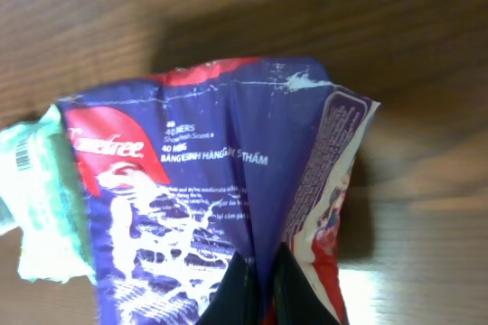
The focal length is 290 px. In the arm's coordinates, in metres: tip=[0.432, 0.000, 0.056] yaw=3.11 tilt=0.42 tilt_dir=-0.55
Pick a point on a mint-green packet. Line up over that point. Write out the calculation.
Mint-green packet: at (25, 156)
Where the gripper would land: (302, 202)
Gap right in the image ~ -0.178 m
Gap up in the image ~ 0.014 m
Image right, in the arm's axes = (cos(yaw), sin(yaw)) = (cos(3.11), sin(3.11)) = (-1.000, 0.032)
Image up, in the arm's axes = (-sin(yaw), cos(yaw)) = (-0.032, -1.000)
Move = gap right * image right + gap up * image up = -0.178 * (-1.000, 0.032) + 0.014 * (-0.032, -1.000) = (0.178, -0.020) m
New position = tip + move = (0.432, 0.000) + (0.178, -0.020) = (0.610, -0.020) m
Distance to move = sqrt(0.178**2 + (-0.020)**2) = 0.179 m
Lined up before moving (within 0.02 m)? 0.179 >= 0.02, so no
